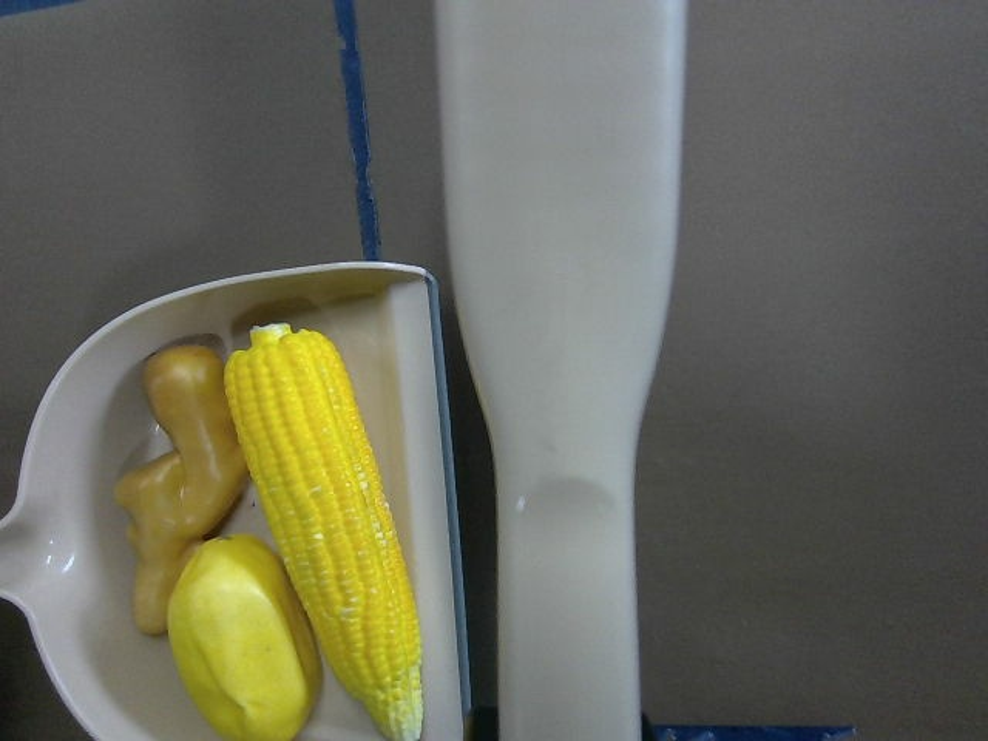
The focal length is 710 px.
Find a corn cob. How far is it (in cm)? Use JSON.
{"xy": [289, 392], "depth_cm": 28.6}
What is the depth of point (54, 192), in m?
0.364
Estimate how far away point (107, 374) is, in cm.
32.8
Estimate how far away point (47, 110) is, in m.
0.358
